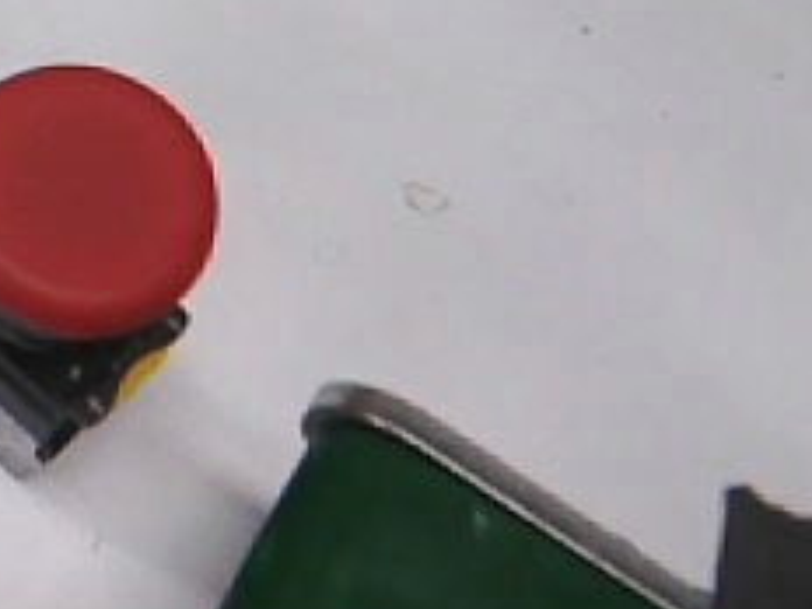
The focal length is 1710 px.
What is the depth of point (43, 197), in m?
0.225
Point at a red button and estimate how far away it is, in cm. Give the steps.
Position in the image: (71, 176)
Edges: (77, 68), (77, 337)
Apparent span = 337 − 68 = 269 px
True span ≈ 3.8 cm
Depth = focal length × true span / apparent span = 1710 × 3.8 / 269 = 24.2 cm
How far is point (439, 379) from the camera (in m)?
0.311
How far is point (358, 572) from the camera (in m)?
0.223
